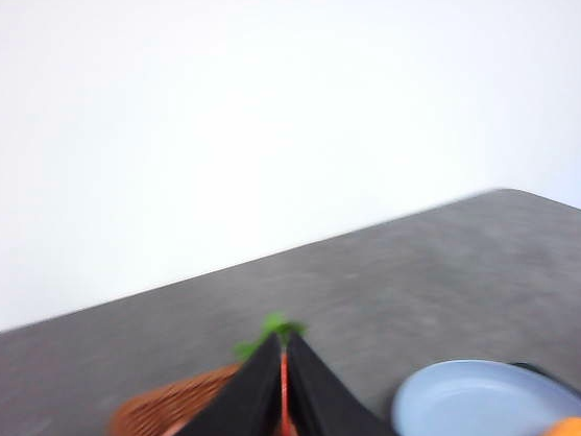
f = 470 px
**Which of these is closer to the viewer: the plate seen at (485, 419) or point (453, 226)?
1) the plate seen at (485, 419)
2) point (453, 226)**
1) the plate seen at (485, 419)

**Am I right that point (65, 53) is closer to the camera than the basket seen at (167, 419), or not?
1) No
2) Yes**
1) No

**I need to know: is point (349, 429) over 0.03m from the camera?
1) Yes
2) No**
1) Yes

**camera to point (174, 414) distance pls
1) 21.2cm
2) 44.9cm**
2) 44.9cm

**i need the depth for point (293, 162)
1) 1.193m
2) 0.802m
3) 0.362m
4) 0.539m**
2) 0.802m

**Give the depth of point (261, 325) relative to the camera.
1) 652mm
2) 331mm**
1) 652mm

